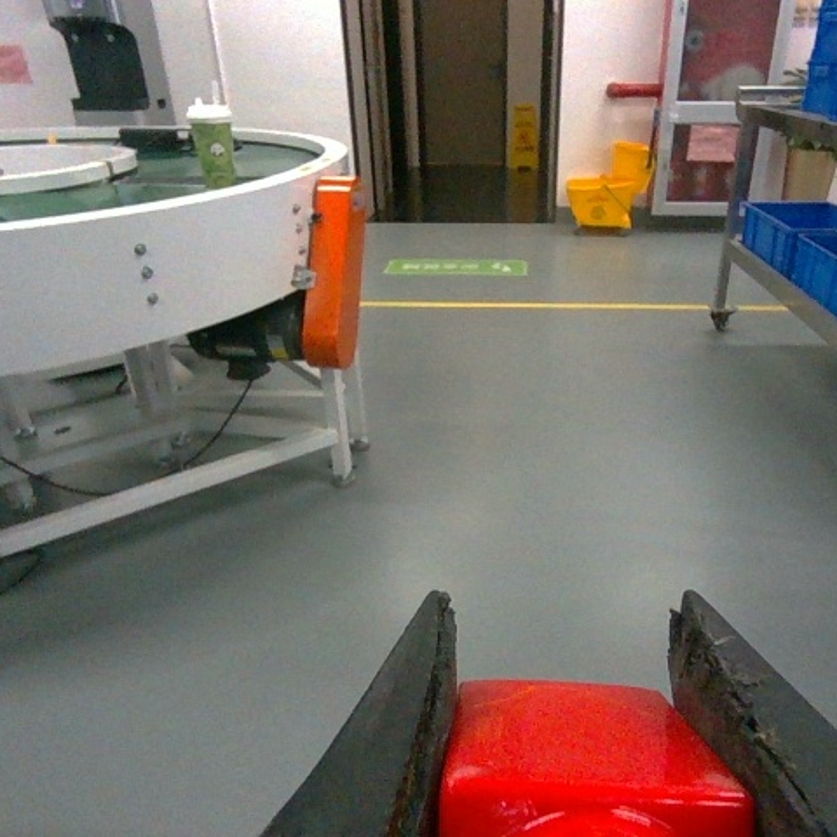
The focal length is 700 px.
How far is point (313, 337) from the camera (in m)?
1.59
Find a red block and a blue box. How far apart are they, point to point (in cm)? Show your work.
Red block: pixel (551, 759), depth ≈ 7.6 cm
Blue box: pixel (834, 269), depth ≈ 206.7 cm
Offset across the image ≈ 114.7 cm
Depth offset = 206.7 - 7.6 = 199.1 cm
Straight-line distance = √(offset across the image² + depth offset²) = √(114.7² + 199.1²) = 229.8 cm
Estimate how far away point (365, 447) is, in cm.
217.8
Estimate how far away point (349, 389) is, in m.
2.12
